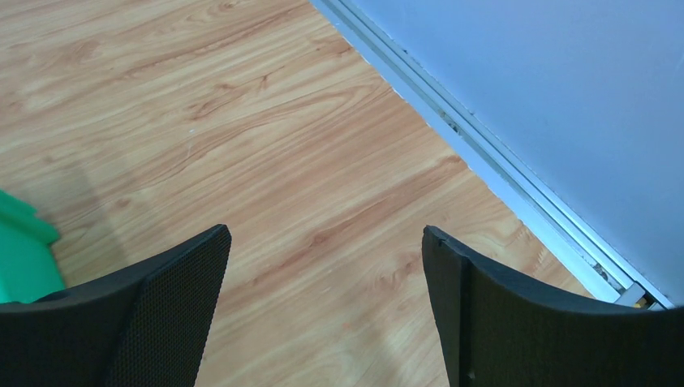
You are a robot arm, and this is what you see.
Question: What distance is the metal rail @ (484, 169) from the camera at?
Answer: roughly 0.317 m

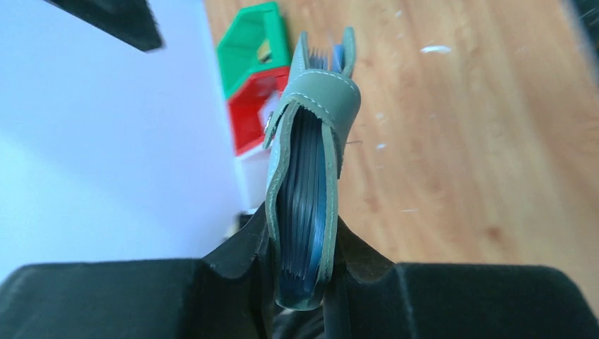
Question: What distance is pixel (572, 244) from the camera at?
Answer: roughly 0.259 m

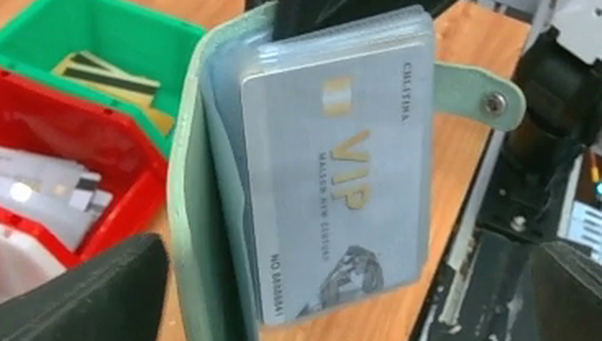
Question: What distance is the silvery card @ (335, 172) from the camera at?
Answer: roughly 0.201 m

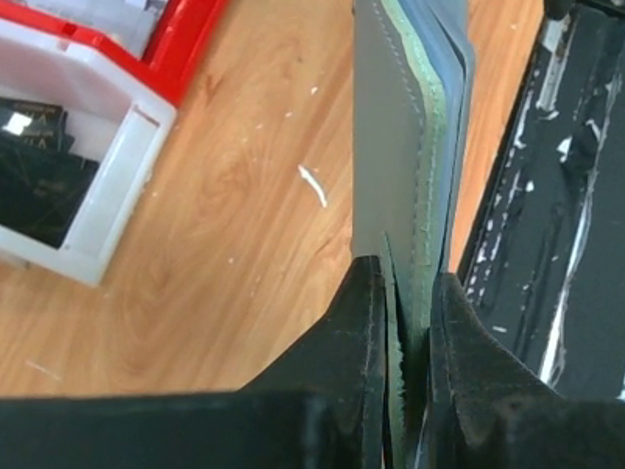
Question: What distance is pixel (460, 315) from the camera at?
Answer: roughly 0.110 m

